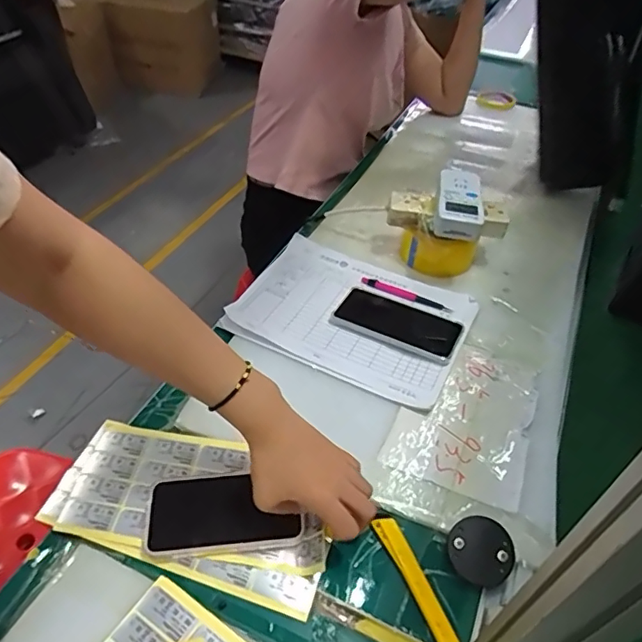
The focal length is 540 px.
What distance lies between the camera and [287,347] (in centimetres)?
66.9

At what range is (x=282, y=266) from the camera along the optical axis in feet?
2.586

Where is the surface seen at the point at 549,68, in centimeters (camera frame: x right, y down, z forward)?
(41.7, -46.2, 97.8)

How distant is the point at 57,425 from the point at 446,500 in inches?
48.82

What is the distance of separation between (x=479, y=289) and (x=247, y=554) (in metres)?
0.490

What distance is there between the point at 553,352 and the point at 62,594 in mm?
611

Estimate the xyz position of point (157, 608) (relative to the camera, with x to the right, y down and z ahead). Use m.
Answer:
(-0.140, 0.247, 0.464)

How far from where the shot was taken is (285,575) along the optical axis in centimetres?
48.8

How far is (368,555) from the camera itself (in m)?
0.502

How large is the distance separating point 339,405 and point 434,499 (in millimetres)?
147

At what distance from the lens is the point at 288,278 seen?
30.28 inches

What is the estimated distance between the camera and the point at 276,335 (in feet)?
2.223

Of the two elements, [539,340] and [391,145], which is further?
[391,145]

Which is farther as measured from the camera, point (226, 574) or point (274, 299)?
point (274, 299)

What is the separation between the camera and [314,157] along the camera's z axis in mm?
980

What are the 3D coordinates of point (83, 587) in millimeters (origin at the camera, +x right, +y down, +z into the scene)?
(-208, 233, 473)

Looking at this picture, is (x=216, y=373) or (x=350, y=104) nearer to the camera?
(x=216, y=373)

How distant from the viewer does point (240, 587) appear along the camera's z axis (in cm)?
48.4

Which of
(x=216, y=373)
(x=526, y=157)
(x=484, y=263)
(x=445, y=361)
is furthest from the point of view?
(x=526, y=157)

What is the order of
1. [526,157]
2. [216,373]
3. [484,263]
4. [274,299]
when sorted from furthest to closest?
[526,157] → [484,263] → [274,299] → [216,373]

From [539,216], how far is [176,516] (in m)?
0.762

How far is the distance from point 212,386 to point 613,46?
0.682 m

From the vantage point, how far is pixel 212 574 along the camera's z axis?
0.491 meters
